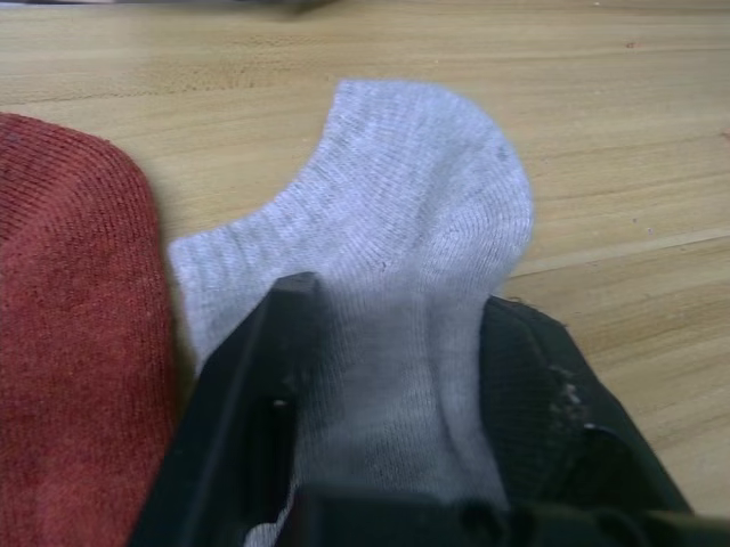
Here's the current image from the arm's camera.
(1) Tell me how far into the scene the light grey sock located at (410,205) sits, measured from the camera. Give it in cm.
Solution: 10.6 cm
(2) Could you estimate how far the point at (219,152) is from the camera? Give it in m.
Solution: 0.118 m
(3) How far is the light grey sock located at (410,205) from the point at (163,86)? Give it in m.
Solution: 0.082 m
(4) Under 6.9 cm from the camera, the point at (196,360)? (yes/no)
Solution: No
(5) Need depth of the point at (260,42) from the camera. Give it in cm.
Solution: 13.8 cm
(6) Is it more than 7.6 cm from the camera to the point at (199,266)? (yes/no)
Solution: Yes
